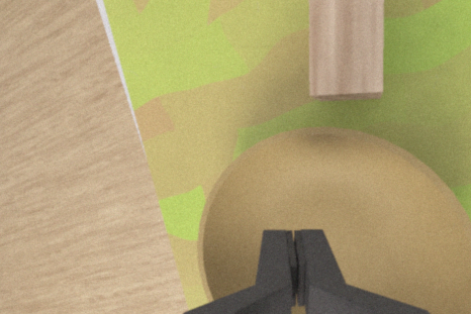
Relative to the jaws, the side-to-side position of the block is 0.8 in to the right.
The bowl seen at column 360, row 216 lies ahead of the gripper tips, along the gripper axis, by 1.2 in.
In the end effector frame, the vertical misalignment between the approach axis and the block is 2.9 in up.
